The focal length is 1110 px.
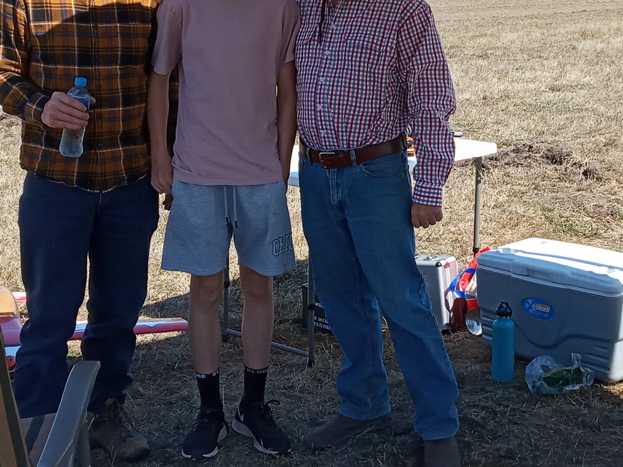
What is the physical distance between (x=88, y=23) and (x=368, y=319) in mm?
1427

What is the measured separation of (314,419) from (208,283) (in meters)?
0.85

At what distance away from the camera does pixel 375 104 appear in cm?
365

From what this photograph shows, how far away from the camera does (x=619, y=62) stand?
713 inches

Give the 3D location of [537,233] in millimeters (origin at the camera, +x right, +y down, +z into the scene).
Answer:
(1482, 4, 7185)

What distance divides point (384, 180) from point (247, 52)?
0.63m

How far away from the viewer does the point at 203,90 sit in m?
3.72

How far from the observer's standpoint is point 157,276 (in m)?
6.57

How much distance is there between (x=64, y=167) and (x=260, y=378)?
1.07 m

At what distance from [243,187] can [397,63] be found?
673mm

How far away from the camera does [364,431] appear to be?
168 inches

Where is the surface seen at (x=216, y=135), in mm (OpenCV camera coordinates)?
(-312, -329, 3747)

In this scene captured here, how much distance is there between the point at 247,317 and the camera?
4057mm

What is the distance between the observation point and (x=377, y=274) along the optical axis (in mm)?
3805

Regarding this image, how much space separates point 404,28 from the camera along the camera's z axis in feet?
11.9

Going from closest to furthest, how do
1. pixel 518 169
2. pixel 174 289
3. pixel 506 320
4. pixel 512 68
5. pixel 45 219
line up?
1. pixel 45 219
2. pixel 506 320
3. pixel 174 289
4. pixel 518 169
5. pixel 512 68

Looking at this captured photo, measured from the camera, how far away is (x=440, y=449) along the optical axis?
388 centimetres

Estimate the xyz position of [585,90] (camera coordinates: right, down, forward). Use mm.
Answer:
(3648, -1902, 14442)

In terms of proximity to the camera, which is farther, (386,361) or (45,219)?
(386,361)

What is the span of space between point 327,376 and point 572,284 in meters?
1.15

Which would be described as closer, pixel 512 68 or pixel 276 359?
pixel 276 359

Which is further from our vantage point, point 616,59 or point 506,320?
point 616,59

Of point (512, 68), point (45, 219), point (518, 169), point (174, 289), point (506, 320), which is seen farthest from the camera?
point (512, 68)
